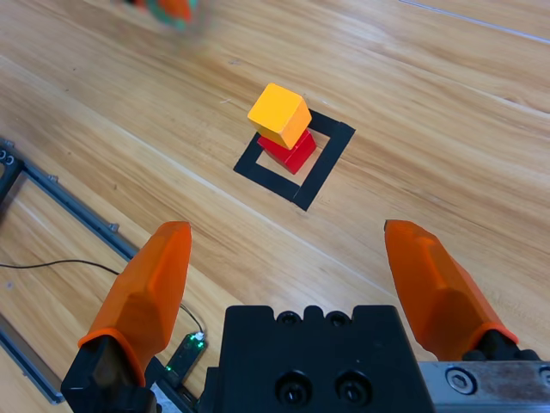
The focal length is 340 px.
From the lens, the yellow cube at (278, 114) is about 29.6 centimeters away.
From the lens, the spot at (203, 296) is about 37.5 centimeters away.
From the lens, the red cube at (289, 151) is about 33.3 centimeters away.
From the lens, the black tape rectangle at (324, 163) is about 36.2 centimeters away.
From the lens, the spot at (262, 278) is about 35.9 centimeters away.
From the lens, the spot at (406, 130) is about 34.3 centimeters away.
